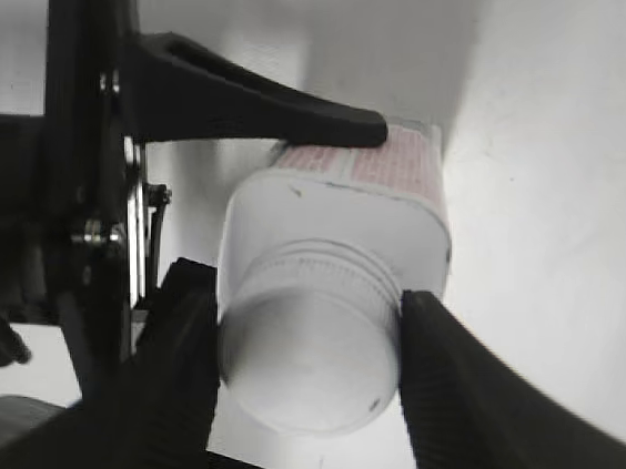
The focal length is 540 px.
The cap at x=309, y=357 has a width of 3.6 centimetres.
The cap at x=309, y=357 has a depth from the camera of 10.8 centimetres.
